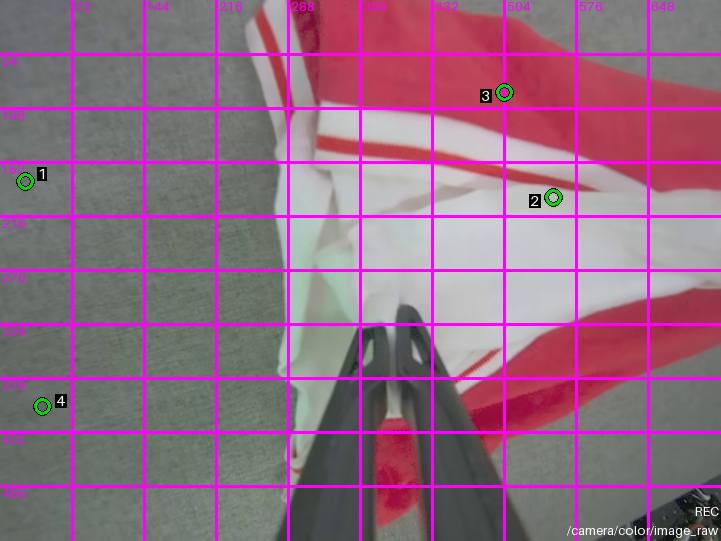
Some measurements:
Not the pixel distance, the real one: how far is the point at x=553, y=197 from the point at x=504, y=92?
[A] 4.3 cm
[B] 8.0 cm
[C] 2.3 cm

A

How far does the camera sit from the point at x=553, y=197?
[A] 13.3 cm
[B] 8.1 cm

A

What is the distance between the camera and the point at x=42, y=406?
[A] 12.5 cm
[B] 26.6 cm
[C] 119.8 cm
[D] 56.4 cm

A

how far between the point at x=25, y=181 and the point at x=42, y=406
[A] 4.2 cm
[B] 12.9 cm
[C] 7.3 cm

C

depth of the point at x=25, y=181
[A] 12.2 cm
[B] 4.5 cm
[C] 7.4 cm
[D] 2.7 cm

A

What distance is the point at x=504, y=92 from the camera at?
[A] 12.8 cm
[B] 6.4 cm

A

